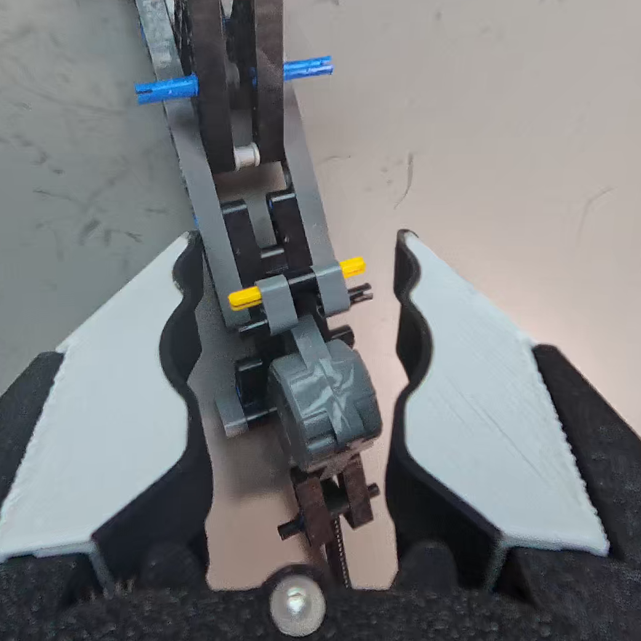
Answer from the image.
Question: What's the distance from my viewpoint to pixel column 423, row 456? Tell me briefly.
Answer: I'd say 0.074 m.

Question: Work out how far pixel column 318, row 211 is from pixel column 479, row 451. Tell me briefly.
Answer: The distance is about 0.099 m.

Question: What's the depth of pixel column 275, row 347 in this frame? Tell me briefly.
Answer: 0.155 m, roughly.

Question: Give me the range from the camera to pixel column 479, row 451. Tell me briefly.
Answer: I'd say 0.075 m.

